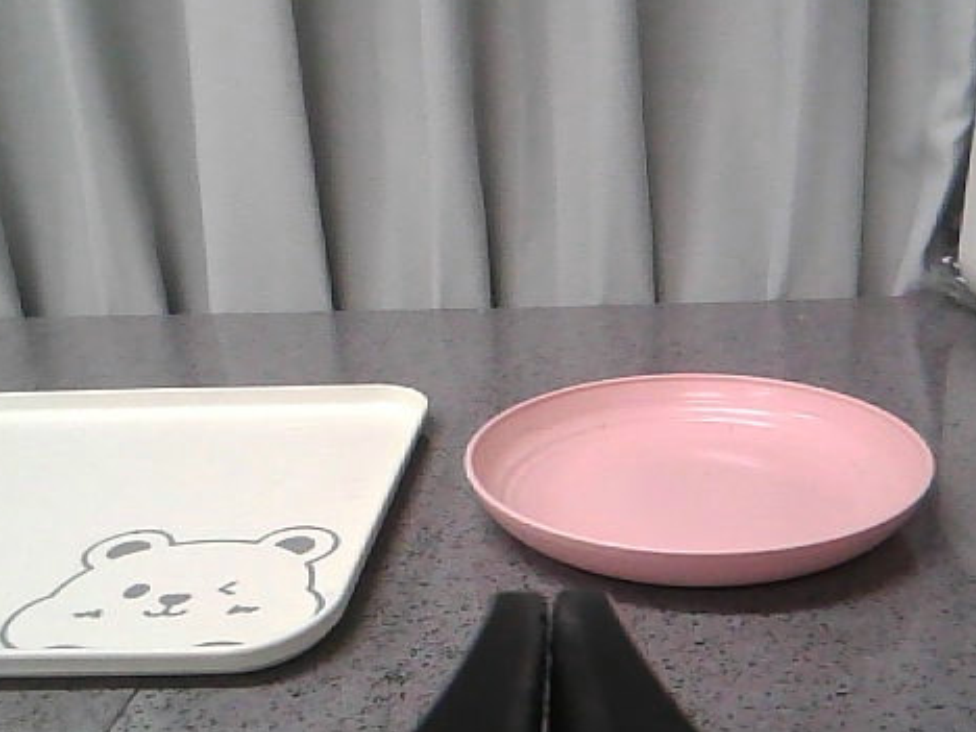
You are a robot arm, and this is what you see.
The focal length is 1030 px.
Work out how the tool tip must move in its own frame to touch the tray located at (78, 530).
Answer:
left 20.4 cm, down 14.1 cm, forward 30.5 cm
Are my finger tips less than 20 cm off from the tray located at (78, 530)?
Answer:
no
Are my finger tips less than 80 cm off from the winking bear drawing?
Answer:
yes
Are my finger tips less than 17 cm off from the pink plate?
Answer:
no
